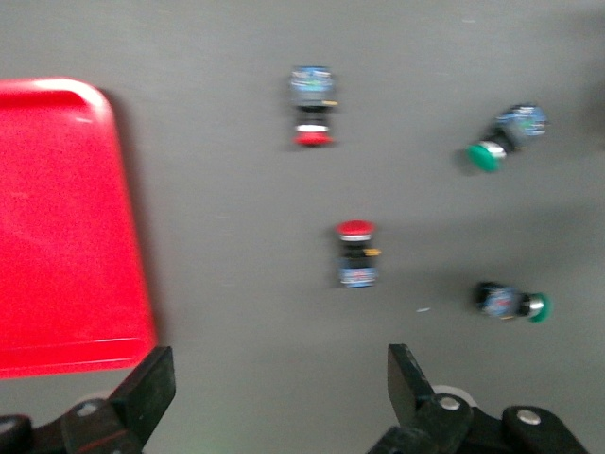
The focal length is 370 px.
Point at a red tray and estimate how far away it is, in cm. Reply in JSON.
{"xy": [77, 316], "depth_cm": 44.9}
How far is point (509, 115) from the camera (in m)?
0.396
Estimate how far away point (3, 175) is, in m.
0.405
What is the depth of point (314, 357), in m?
0.482
